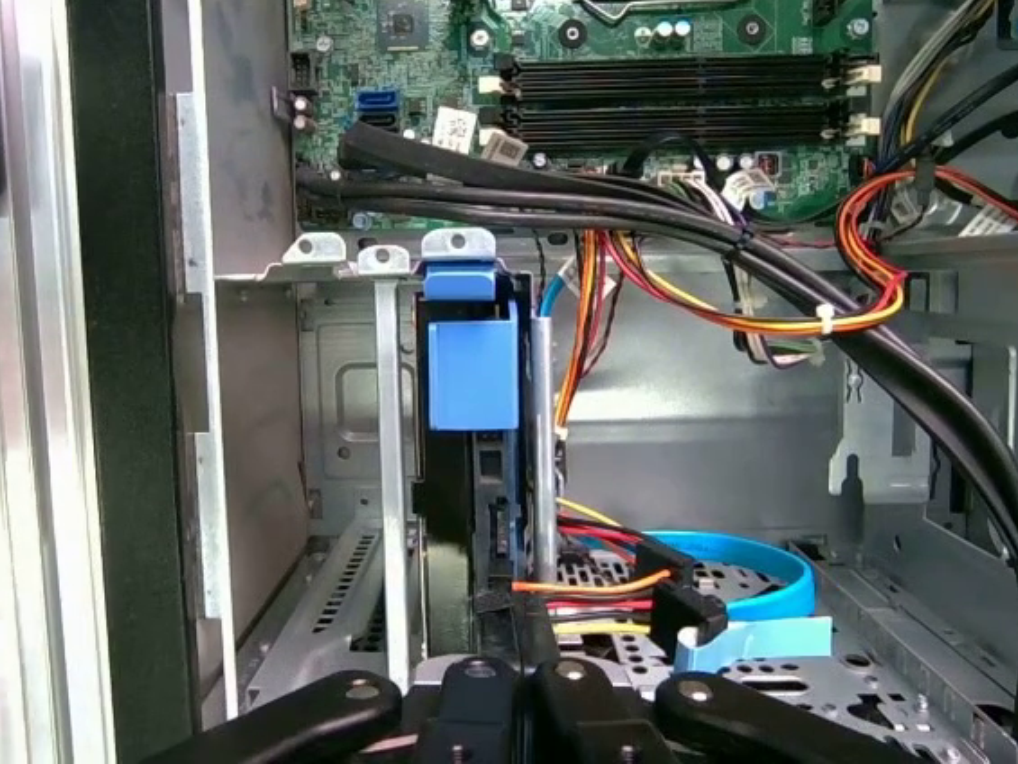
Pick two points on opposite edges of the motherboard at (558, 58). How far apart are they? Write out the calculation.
Real span ≈ 23.7 cm
Edge pixels: (292, 58), (871, 58)
Span in pixels = 871 - 292 = 579 px
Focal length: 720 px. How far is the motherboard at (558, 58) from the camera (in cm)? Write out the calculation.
Distance = focal length · real span / span in pixels = 720 · 23.7 / 579 = 29.5 cm
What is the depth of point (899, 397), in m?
0.219
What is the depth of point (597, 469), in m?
0.331
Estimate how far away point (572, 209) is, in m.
0.241
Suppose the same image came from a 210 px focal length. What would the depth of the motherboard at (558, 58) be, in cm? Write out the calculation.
Distance = focal length · real span / span in pixels = 210 · 23.7 / 579 = 8.6 cm
